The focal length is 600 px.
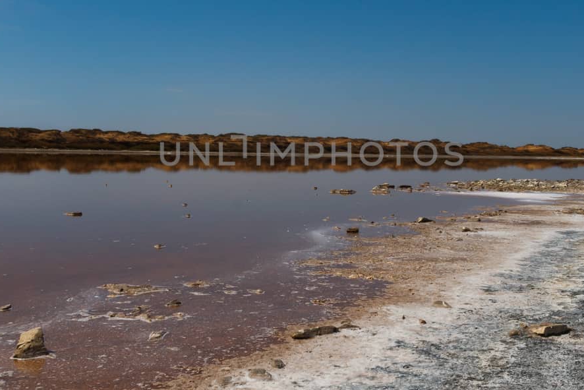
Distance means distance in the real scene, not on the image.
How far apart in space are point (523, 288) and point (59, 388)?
26.3ft

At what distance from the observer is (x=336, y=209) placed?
80.8 feet

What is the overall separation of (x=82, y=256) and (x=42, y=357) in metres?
6.64

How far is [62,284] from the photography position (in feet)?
37.1

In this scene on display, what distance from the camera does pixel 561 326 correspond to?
8.35 m

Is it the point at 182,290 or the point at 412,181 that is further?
the point at 412,181

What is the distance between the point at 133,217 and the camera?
69.0ft

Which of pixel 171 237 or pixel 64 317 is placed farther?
pixel 171 237

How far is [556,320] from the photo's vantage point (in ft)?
29.4

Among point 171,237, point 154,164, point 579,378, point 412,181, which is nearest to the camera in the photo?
point 579,378

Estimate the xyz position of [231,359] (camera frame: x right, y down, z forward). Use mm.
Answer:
(-755, 2036, 7636)

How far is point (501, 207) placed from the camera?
25453 millimetres

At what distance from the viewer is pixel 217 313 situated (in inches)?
380

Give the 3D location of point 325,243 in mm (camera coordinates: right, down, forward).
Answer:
(930, 1310, 16311)

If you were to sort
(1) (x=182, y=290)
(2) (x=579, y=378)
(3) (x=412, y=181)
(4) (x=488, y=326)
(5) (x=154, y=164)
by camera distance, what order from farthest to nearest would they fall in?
(5) (x=154, y=164)
(3) (x=412, y=181)
(1) (x=182, y=290)
(4) (x=488, y=326)
(2) (x=579, y=378)

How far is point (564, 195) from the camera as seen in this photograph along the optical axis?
32.1m

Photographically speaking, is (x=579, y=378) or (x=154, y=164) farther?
(x=154, y=164)

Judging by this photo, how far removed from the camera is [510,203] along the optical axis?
27.4 m

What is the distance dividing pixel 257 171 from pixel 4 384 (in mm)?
44090

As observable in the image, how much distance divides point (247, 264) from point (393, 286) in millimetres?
3621

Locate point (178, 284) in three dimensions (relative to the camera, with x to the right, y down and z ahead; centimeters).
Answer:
(-214, 168, 1156)

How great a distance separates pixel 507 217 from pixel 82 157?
222ft

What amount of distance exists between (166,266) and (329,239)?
214 inches
